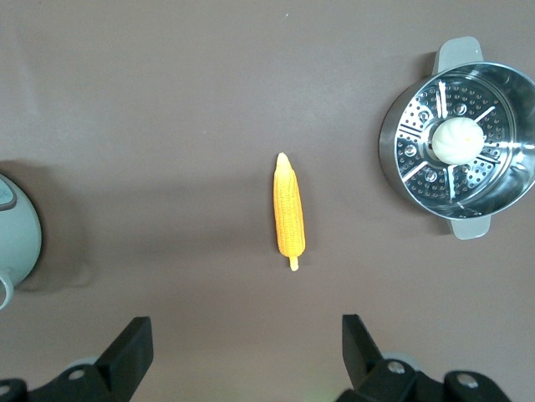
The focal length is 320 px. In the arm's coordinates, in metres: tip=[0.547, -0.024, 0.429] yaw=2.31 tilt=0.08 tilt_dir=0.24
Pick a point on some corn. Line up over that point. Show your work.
Corn: pixel (287, 198)
Spot straight below the gripper: (270, 190)
Gap right in the picture ≈ 0.029 m
Gap up in the picture ≈ -0.009 m
Picture right, in the arm's axes = (cos(yaw), sin(yaw)) = (cos(2.31), sin(2.31)) = (-0.674, 0.739)
Picture up, in the arm's axes = (-sin(yaw), cos(yaw)) = (-0.739, -0.674)
Move = gap right * picture right + gap up * picture up = 0.029 * (-0.674, 0.739) + (-0.009) * (-0.739, -0.674) = (-0.013, 0.027) m
Target = tip + move = (0.547, -0.024) + (-0.013, 0.027) = (0.534, 0.003) m
Distance to move = sqrt((-0.013)^2 + 0.027^2) = 0.030 m
Lined up before the move (within 0.02 m)? 0.030 >= 0.02, so no
